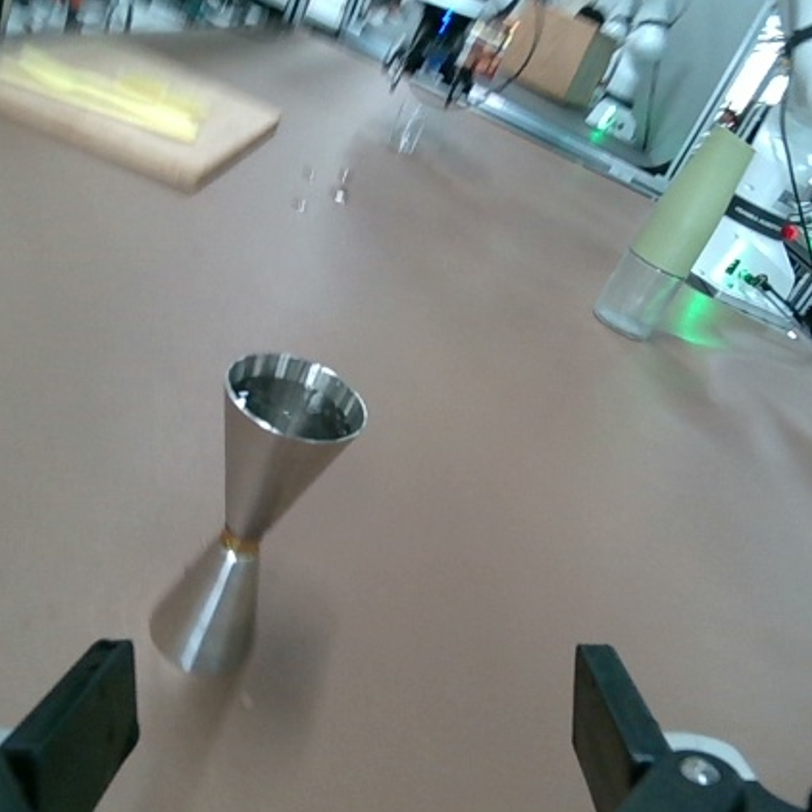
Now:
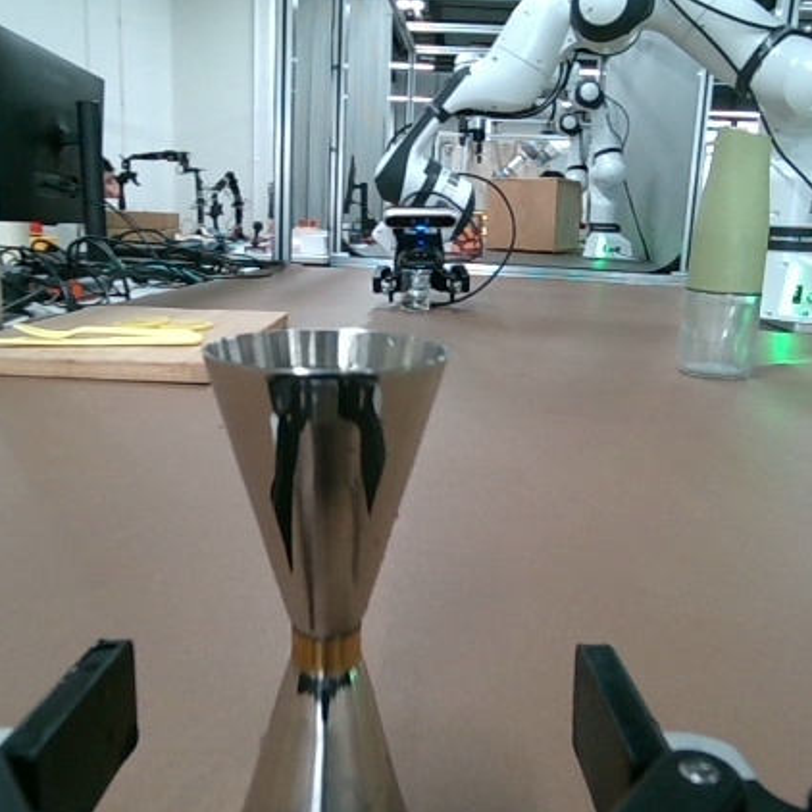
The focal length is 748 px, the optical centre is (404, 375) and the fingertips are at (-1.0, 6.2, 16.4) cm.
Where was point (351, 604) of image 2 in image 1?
[261, 524]
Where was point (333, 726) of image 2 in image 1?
[232, 580]
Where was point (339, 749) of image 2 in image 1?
[231, 594]
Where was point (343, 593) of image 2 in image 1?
[260, 520]
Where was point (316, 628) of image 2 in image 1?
[239, 531]
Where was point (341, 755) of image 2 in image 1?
[231, 597]
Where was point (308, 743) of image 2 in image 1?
[217, 582]
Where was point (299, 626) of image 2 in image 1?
[230, 526]
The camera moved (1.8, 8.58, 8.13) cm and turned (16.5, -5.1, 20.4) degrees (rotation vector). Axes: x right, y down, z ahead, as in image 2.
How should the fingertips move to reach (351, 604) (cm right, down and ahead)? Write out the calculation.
In image 1: (261, 524)
Lens distortion: small
Without the rotation = (261, 524) rotated by (-16.5, 5.1, -20.4) degrees = (423, 796)
Parallax in y = 796 - 604 = 192 px
Pixels from centre = 796 - 375 = 421 px
Depth = (focal length * move down - pixels from centre * move ahead) / parallax = (748 * 8.58 - 421 * 8.13) / 192 = (6417.84 - 3422.73) / 192 = 2995.11 / 192 = 15.6 cm
Right of the camera = (x - centre x) * depth / focal length = (351 - 404) * 15.6 / 748 = -1.1 cm
Down from the camera = (y - centre y) * depth / focal length = (604 - 375) * 15.6 / 748 = 4.8 cm
From the fingertips = (right, down, depth) - fingertips = (-1.1, 4.8, 15.6) - (-1.0, 6.2, 16.4) = (-0.1, -1.4, -0.8) cm
Would the fingertips close on that exact spot? maybe
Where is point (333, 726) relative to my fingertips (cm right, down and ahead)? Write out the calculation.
In image 1: (232, 580)
Lens distortion: small
Without the rotation = (232, 580) rotated by (-16.5, 5.1, -20.4) degrees = (414, 874)
Parallax in y = 874 - 726 = 148 px
Pixels from centre = 874 - 375 = 499 px
Depth = (focal length * move down - pixels from centre * move ahead) / parallax = (748 * 8.58 - 499 * 8.13) / 148 = (6417.84 - 4056.87) / 148 = 2360.97 / 148 = 16.0 cm
Right of the camera = (x - centre x) * depth / focal length = (333 - 404) * 16.0 / 748 = -1.5 cm
Down from the camera = (y - centre y) * depth / focal length = (726 - 375) * 16.0 / 748 = 7.5 cm
From the fingertips = (right, down, depth) - fingertips = (-1.5, 7.5, 16.0) - (-1.0, 6.2, 16.4) = (-0.5, 1.3, -0.4) cm
Would the fingertips close on that exact spot? maybe
